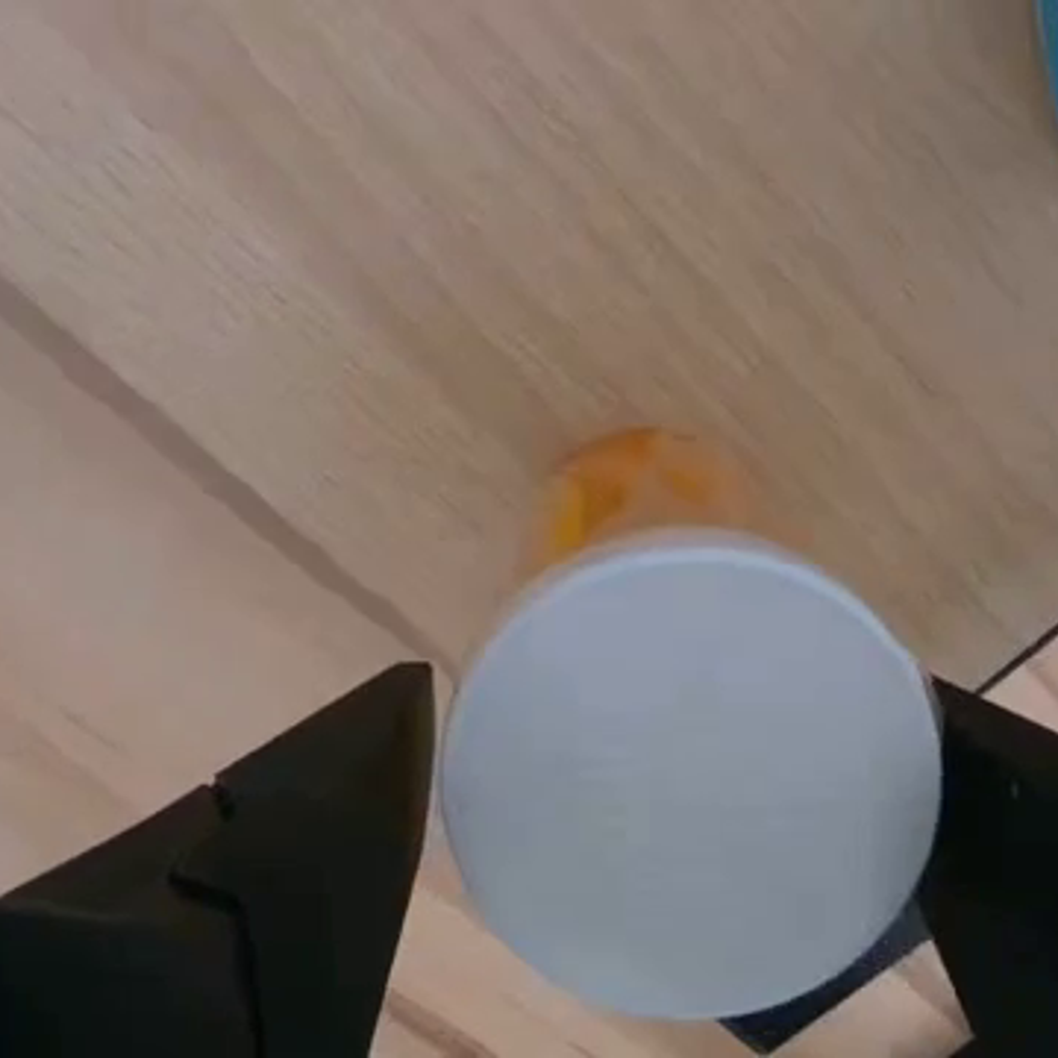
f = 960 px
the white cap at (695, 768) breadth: 4.2 cm
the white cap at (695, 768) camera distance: 7.9 cm
